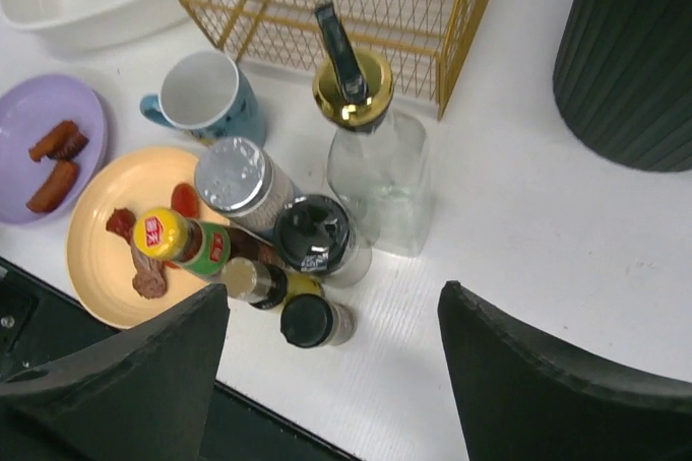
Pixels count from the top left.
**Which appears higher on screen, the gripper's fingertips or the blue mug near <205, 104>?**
the blue mug near <205, 104>

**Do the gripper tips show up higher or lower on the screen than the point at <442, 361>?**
higher

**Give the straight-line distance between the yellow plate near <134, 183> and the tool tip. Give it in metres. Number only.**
0.431

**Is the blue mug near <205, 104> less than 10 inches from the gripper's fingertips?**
no

